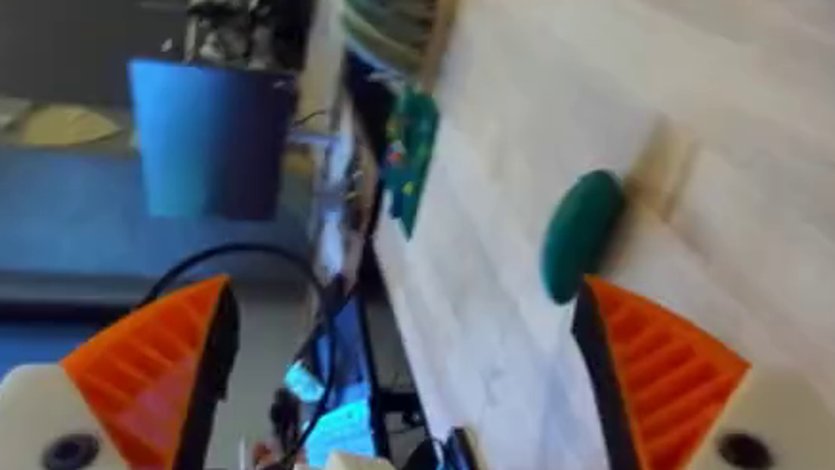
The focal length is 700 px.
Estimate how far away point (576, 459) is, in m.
0.441
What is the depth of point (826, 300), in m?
0.270
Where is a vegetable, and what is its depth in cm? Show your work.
Pixel: (581, 234)
Endpoints: (552, 299), (605, 170)
Apparent size = √((605 - 552)² + (299 - 170)²) = 139 px
True size ≈ 8.4 cm
Distance from the camera = focal length × true size / apparent size = 700 × 8.4 / 139 = 42.3 cm
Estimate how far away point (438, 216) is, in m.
0.758
